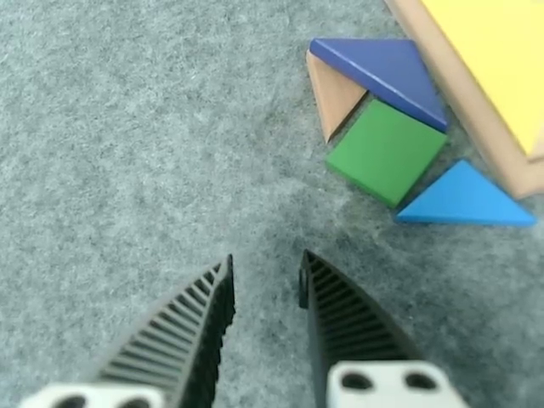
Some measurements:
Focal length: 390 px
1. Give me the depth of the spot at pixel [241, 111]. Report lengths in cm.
~17.8cm
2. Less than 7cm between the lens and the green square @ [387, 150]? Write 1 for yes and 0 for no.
0
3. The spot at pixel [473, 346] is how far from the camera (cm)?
~13.1cm
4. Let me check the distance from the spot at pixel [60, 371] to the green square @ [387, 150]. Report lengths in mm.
~160mm
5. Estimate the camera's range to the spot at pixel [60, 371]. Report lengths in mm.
~162mm
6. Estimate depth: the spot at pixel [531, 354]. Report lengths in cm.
~12.7cm
